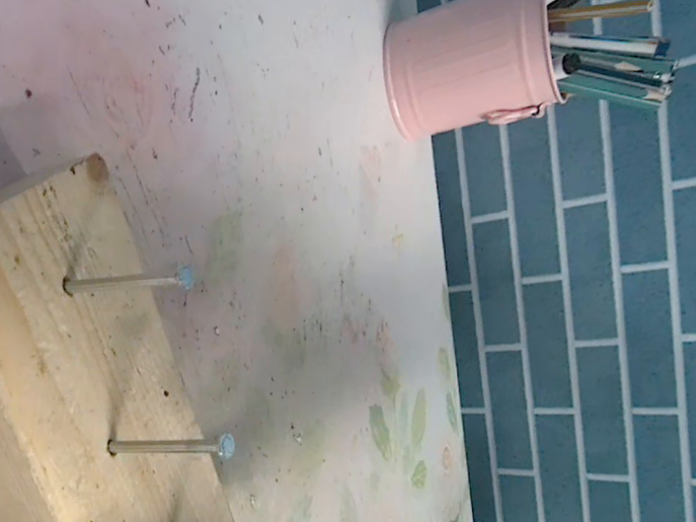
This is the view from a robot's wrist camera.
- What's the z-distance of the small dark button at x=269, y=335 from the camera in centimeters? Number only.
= not in view
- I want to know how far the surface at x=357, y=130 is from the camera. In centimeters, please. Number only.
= 53
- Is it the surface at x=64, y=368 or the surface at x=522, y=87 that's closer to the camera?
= surface at x=64, y=368
